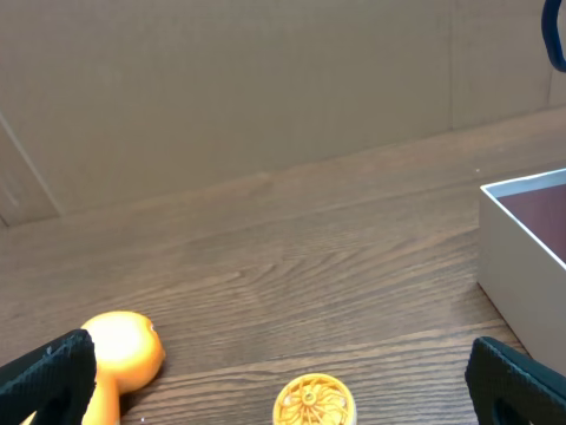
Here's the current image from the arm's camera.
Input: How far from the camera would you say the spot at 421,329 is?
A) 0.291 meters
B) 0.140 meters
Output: A)
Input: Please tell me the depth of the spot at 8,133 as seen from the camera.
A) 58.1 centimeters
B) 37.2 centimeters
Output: A)
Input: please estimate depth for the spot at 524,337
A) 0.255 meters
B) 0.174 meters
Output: A)
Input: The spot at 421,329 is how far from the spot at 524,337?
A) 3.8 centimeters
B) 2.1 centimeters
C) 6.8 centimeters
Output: C)
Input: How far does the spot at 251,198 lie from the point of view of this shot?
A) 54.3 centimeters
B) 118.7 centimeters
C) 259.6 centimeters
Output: A)
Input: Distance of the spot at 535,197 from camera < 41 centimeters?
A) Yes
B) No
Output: A)
